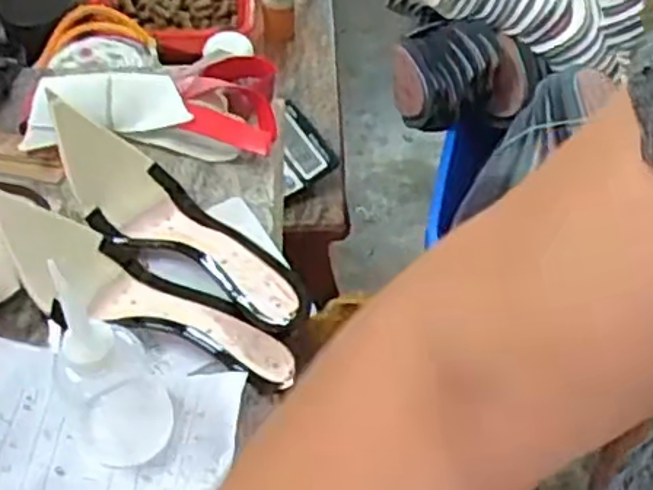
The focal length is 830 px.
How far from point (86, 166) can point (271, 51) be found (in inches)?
24.75

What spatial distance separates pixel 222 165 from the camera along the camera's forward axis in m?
0.710

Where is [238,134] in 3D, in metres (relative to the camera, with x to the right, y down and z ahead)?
(-0.074, -0.092, 0.700)

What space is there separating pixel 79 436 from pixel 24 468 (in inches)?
1.55

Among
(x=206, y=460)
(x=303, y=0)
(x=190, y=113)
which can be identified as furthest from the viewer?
(x=303, y=0)

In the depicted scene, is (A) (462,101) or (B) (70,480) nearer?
(B) (70,480)

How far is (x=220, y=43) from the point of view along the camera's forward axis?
1.107 m

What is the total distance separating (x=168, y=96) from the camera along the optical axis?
720 millimetres

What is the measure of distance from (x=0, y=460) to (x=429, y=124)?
58.7 centimetres

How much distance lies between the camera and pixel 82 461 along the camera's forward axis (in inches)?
22.08

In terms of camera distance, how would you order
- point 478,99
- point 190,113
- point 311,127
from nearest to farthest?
point 190,113
point 478,99
point 311,127

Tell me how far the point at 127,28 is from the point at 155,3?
0.794 ft

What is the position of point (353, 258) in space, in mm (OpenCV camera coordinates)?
(50, 25, 1533)

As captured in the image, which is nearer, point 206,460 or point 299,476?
point 299,476

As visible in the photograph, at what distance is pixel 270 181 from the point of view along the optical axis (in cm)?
69.8

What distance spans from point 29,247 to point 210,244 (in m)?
0.132

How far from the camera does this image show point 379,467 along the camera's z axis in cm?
28.5

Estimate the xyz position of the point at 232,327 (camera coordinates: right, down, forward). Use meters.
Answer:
(-0.067, 0.059, 0.600)

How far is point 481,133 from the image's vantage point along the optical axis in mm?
937

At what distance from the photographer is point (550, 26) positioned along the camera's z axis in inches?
35.46

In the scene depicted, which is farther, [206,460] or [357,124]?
[357,124]

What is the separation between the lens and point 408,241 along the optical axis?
5.274 feet

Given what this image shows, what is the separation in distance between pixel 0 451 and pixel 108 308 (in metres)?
0.119
